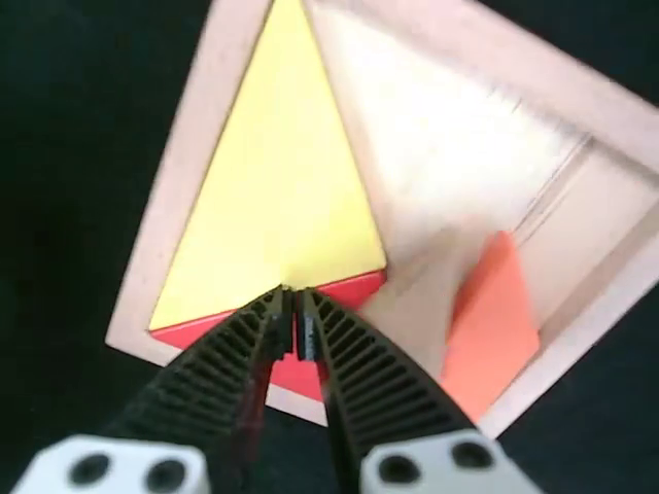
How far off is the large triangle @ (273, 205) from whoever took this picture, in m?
0.113 meters
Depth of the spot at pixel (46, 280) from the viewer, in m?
0.131 meters
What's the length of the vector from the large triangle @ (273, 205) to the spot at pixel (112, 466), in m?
0.063 meters
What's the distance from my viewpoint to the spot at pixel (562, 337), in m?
0.125 meters
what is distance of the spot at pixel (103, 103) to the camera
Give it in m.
0.107 meters
